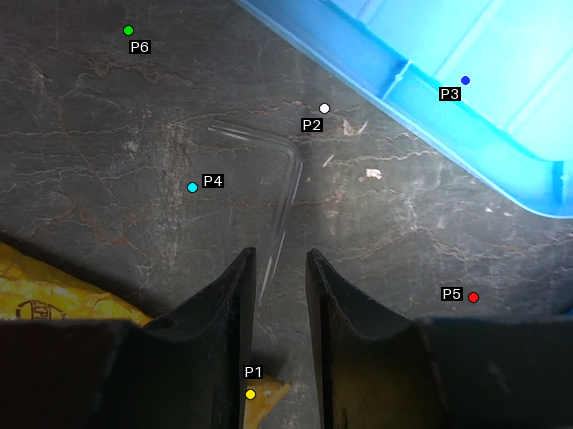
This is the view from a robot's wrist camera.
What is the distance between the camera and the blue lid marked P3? 15.5 cm
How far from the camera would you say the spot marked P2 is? 16.4 cm
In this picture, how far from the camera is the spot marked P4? 17.4 cm
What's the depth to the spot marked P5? 19.4 cm
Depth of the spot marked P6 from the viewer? 15.3 cm
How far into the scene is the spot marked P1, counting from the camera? 19.0 cm
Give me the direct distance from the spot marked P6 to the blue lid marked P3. 15.1 cm
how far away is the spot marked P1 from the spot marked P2 15.5 cm
